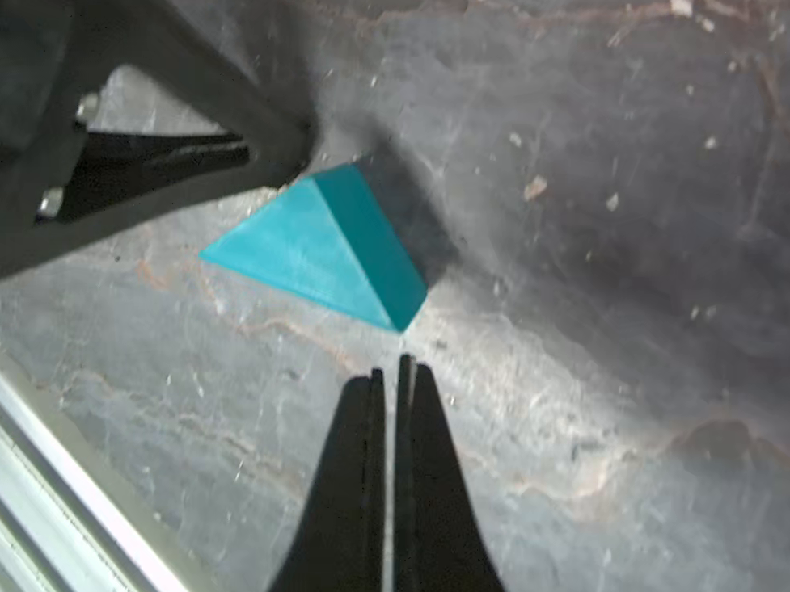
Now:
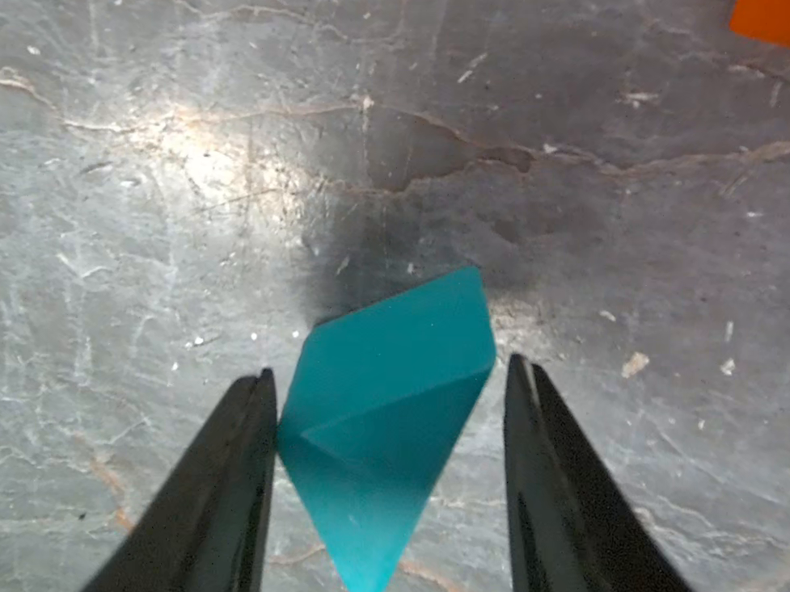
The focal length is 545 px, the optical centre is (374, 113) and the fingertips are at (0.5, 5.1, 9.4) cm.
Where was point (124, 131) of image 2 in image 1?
out of view
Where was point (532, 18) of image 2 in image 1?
out of view
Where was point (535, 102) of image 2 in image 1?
out of view
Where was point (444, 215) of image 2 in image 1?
[402, 41]
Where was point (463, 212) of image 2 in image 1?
[416, 40]
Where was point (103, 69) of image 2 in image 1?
out of view
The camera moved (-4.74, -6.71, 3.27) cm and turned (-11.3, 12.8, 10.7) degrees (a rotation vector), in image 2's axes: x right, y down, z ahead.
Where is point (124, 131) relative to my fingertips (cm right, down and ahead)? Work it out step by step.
Same point in image 1: out of view, so can't triangulate
Estimated depth ≈ 11.6 cm
Right of the camera = (x - centre x) · depth / focal length = (124 - 374) · 11.6 / 545 = -5.3 cm
Down from the camera = (y - centre y) · depth / focal length = (131 - 113) · 11.6 / 545 = 0.4 cm
Offset = (right, down, depth) - fingertips = (-5.3, 0.4, 11.6) - (0.5, 5.1, 9.4) = (-5.8, -4.7, 2.2) cm
Between the fingers? no
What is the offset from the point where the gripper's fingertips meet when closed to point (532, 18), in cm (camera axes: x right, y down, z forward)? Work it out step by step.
Same point in image 1: out of view, so can't triangulate
Estimated depth ≈ 10.4 cm
Right of the camera = (x - centre x) · depth / focal length = (532 - 374) · 10.4 / 545 = 3.0 cm
Down from the camera = (y - centre y) · depth / focal length = (18 - 113) · 10.4 / 545 = -1.8 cm
Offset = (right, down, depth) - fingertips = (3.0, -1.8, 10.4) - (0.5, 5.1, 9.4) = (2.5, -6.9, 1.0) cm
Between the fingers? no
